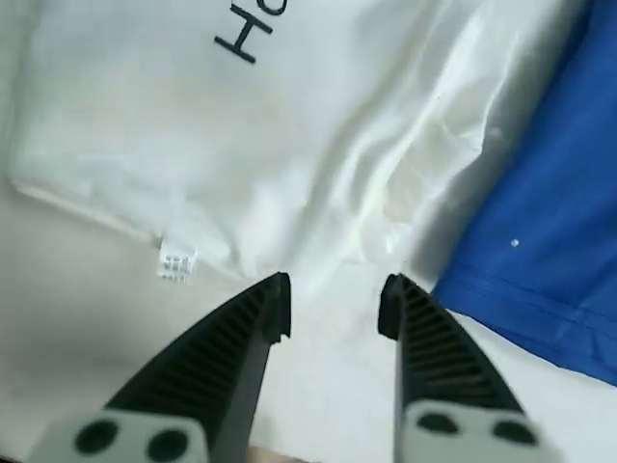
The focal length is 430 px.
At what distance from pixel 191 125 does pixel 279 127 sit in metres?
0.039

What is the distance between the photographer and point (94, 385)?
22.6cm

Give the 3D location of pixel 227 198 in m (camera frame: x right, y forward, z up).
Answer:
(-0.043, 0.203, 0.016)

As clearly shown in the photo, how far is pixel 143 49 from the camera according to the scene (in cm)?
18.6

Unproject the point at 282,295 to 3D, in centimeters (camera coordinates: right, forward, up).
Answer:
(-1.1, 12.9, -1.9)

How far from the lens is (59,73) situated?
0.187 m

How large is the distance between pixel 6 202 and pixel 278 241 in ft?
0.415

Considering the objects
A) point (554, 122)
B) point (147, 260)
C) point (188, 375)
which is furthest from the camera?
point (147, 260)

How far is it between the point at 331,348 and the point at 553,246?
0.115m

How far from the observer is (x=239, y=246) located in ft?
0.686

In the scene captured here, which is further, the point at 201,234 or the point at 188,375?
the point at 201,234

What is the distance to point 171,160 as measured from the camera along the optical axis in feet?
0.649

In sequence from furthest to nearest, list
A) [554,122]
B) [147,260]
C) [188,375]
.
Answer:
[147,260] → [554,122] → [188,375]

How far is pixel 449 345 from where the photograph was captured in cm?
9.9

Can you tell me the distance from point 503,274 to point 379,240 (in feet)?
0.187

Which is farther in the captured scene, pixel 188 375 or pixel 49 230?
pixel 49 230

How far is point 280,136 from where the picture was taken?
19.6 cm

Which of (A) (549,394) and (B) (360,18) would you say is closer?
(B) (360,18)

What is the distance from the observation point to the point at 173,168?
19.9cm

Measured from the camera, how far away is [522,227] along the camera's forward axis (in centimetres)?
18.8

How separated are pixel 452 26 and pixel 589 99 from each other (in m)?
0.063

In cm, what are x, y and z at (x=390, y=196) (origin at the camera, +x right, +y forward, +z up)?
(3.4, 20.5, 1.7)

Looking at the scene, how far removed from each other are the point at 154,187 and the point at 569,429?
253 mm
